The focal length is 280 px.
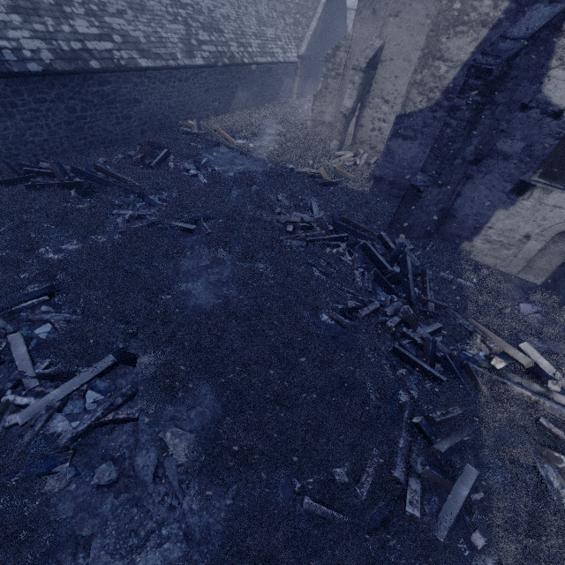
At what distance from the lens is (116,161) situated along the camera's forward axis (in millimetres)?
9922

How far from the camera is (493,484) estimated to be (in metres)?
4.64

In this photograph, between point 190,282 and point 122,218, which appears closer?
point 190,282

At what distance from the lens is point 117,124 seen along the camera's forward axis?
452 inches

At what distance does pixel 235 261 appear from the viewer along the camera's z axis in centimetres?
769

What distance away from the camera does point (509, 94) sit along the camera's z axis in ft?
23.0

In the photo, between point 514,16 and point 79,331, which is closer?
point 79,331

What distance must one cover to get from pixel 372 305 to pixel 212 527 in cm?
520

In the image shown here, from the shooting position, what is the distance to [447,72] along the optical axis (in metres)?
9.19

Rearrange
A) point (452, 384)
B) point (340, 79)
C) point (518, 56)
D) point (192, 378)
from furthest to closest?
point (340, 79)
point (518, 56)
point (452, 384)
point (192, 378)

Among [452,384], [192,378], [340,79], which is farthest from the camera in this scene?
[340,79]

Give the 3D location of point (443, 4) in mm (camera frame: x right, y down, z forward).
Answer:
(4799, -8269, 8414)

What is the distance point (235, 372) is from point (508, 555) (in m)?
4.51

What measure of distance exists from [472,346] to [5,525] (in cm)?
834

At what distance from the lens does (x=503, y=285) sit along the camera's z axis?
27.1 ft

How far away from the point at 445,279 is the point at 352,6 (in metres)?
50.5

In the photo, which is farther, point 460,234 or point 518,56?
point 460,234

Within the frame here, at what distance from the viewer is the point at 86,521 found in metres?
3.62

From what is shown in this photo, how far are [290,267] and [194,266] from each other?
2537mm

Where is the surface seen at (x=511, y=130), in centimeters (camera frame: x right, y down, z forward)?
(611, -406, 754)

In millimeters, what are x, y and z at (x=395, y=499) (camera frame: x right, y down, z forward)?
(1633, 3144, 4098)

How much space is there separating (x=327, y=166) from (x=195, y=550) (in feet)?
43.8

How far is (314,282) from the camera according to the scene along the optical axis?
282 inches
